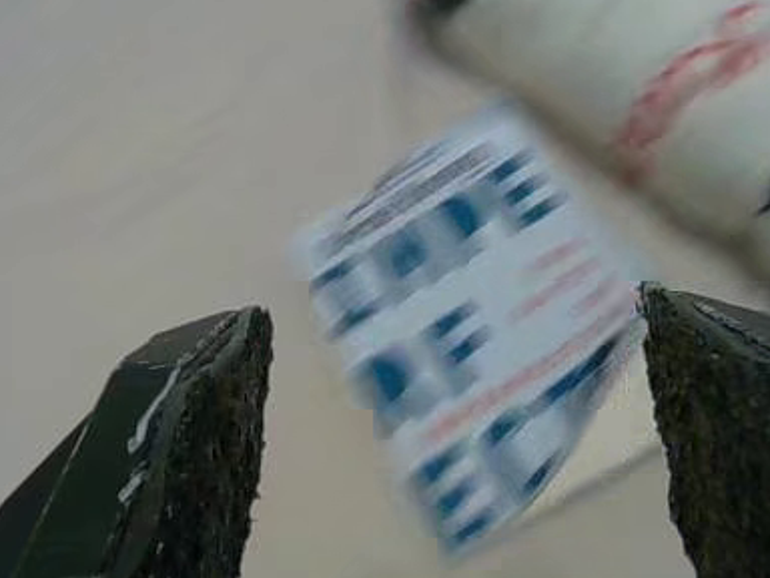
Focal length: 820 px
The span of the white printed packet from edge to edge is five inches.
The white printed packet lies at roughly fifteen inches from the camera.
